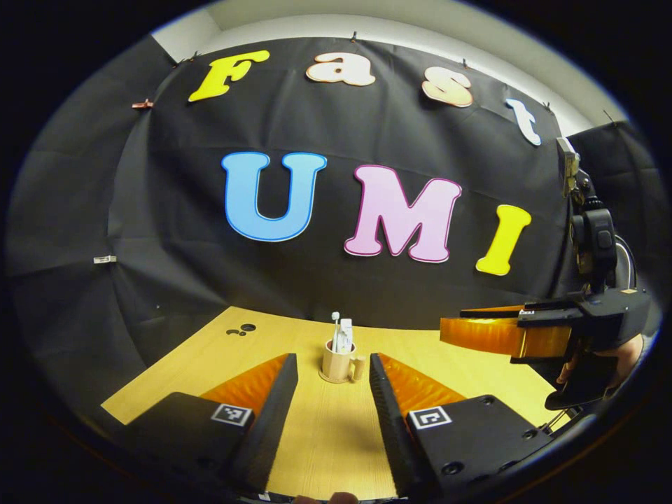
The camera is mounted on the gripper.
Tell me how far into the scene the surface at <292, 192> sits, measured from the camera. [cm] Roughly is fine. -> 63
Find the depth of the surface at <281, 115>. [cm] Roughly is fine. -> 58
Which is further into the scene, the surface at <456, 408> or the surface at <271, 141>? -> surface at <271, 141>
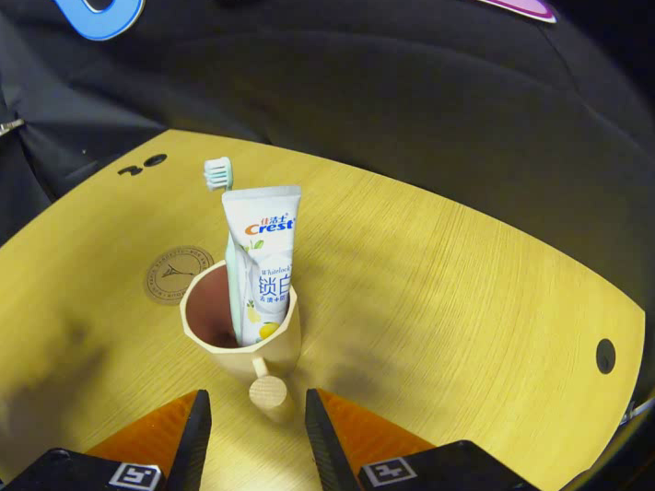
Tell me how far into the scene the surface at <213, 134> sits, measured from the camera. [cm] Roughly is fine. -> 58
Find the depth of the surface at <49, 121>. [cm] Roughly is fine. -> 50
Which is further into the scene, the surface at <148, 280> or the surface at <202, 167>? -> surface at <202, 167>
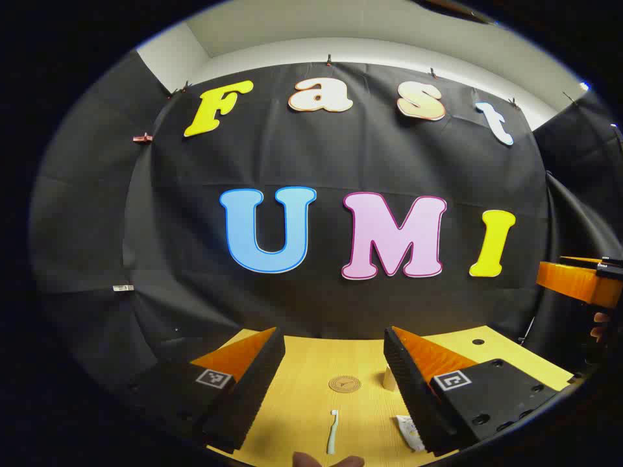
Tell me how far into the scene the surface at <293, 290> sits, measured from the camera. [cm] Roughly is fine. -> 69
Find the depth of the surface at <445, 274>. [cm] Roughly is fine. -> 61
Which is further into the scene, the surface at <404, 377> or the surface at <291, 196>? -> surface at <291, 196>
